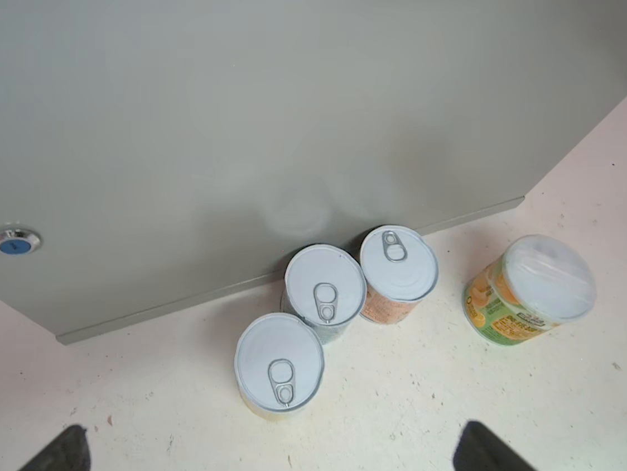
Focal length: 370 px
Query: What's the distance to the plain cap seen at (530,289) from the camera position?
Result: 34.6 centimeters
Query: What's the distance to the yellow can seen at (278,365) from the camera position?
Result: 30.7 centimeters
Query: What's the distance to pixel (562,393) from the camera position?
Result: 39.7 centimeters
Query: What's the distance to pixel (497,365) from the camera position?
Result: 40.0 centimeters
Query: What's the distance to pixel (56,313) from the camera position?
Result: 28.9 centimeters
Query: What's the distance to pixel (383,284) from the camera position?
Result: 35.4 centimeters
